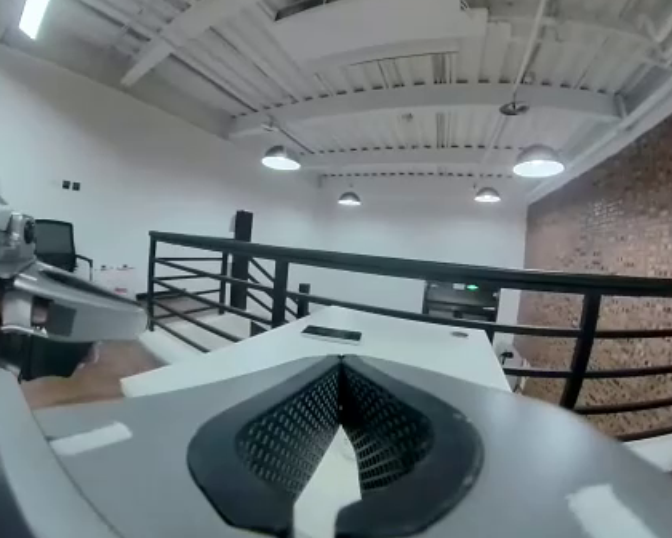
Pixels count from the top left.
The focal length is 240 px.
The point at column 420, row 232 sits 579 cm from the camera.
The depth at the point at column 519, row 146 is 330 cm.
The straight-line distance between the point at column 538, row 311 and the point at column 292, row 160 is 541 cm.
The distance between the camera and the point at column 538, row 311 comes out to 412 cm.
